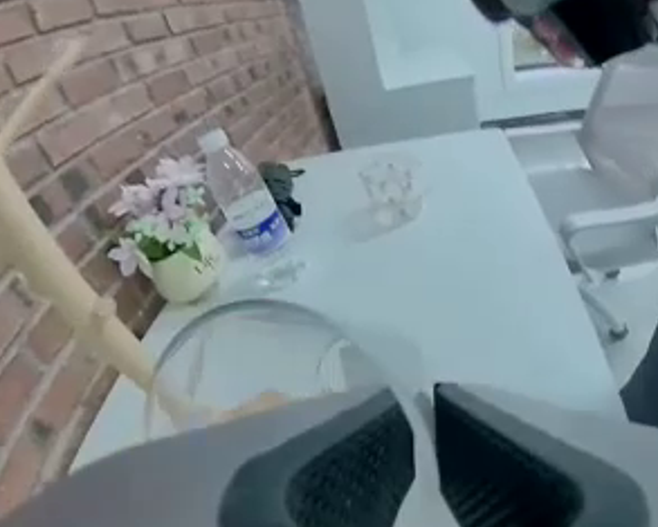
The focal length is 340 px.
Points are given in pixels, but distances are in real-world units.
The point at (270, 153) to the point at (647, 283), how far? ~150.9 cm
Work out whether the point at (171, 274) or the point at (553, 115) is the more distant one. the point at (553, 115)
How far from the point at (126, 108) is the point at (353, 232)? ~44.2 cm
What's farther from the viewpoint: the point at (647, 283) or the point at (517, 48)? the point at (517, 48)
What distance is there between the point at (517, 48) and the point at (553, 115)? ~65.0 cm
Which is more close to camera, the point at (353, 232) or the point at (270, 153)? the point at (353, 232)
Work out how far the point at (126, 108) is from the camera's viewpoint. ~53.2 cm
